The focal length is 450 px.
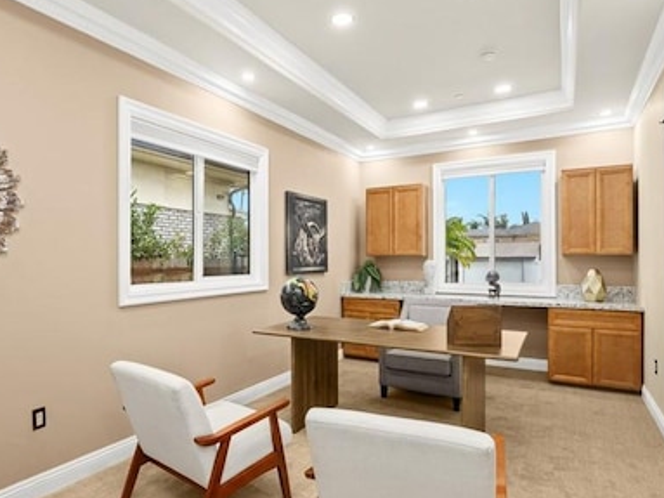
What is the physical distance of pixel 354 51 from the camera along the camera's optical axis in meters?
3.70

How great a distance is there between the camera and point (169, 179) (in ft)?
11.3

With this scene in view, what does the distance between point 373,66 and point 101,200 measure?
2.55 m

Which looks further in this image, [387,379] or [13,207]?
[387,379]

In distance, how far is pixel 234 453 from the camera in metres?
2.08

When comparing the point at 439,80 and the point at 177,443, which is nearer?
the point at 177,443

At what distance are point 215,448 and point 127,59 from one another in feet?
8.24

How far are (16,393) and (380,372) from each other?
2835mm

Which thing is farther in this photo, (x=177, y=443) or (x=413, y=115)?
(x=413, y=115)

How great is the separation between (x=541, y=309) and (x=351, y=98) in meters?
3.14

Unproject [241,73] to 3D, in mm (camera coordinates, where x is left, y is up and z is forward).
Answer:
(743, 1405, 3604)

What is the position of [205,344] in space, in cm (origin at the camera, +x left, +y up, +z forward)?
(103, -77, 352)

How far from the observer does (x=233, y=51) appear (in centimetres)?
322

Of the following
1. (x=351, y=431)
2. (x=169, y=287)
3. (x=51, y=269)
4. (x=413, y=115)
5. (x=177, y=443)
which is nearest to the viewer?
(x=351, y=431)

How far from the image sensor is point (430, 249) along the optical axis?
5.95m

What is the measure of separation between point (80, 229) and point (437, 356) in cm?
284

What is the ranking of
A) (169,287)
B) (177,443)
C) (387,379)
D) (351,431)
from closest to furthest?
(351,431)
(177,443)
(169,287)
(387,379)

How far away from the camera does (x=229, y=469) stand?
2.04m

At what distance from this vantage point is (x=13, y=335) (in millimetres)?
2234

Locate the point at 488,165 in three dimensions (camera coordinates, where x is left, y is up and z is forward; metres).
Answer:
(-1.87, 1.01, 5.69)

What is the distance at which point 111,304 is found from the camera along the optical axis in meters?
2.78

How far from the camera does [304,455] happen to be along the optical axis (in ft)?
9.70

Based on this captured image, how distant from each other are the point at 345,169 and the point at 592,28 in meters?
3.25
